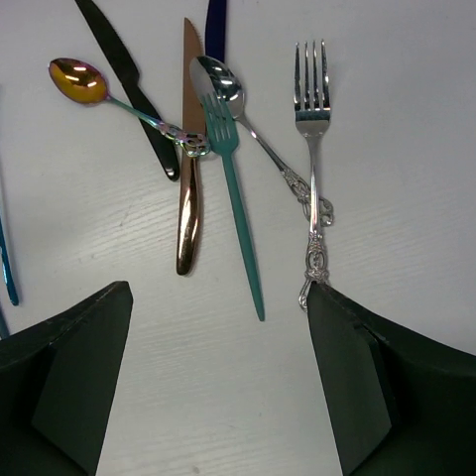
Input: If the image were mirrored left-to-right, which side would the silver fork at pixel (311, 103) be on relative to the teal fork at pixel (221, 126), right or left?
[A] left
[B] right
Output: [A]
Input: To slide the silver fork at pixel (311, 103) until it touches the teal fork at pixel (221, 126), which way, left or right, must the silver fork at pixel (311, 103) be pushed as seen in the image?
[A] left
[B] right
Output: [A]
